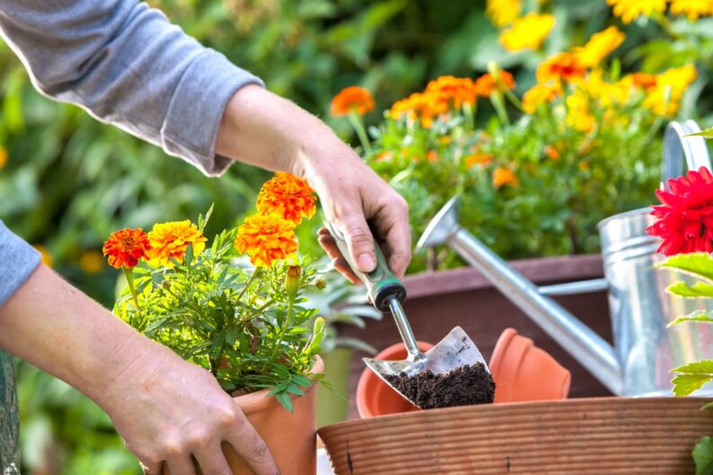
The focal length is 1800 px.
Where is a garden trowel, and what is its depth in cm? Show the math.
Pixel: (416, 360)
Opposite edges: (326, 225), (448, 378)
Span in the image = √((448 - 326)² + (378 - 225)²) = 196 px
Real span ≈ 15.5 cm
Depth = focal length · real span / span in the image = 1800 · 15.5 / 196 = 142.3 cm
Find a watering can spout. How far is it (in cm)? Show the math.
Pixel: (527, 298)
Opposite edges: (432, 219), (622, 379)
Span in the image = √((622 - 432)² + (379 - 219)²) = 248 px
Real span ≈ 23.4 cm
Depth = focal length · real span / span in the image = 1800 · 23.4 / 248 = 169.8 cm
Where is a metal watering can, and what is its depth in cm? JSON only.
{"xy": [626, 290], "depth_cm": 169.4}
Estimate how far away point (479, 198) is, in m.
2.029
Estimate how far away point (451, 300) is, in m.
1.808
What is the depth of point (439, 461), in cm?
123.9
